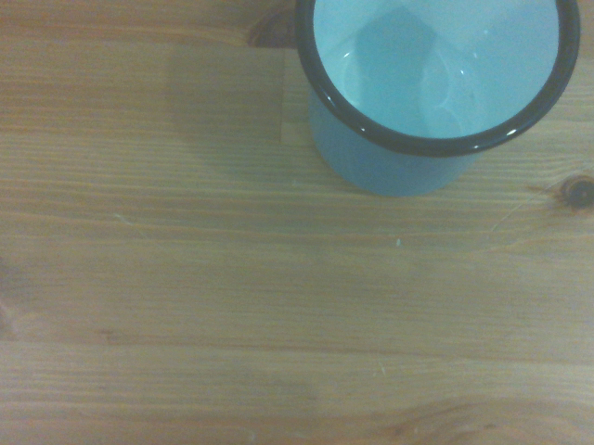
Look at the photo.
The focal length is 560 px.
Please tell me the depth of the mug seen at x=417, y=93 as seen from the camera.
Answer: approx. 25.9 cm
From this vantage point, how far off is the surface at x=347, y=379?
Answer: approx. 23.7 cm
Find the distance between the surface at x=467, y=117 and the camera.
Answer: approx. 25.6 cm
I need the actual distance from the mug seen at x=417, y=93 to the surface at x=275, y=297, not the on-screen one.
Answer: approx. 11.4 cm
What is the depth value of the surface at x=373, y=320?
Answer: approx. 24.1 cm
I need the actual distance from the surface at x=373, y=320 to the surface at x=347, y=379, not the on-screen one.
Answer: approx. 2.7 cm
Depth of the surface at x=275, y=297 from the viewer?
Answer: approx. 24.3 cm
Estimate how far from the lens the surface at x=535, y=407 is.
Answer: approx. 23.4 cm
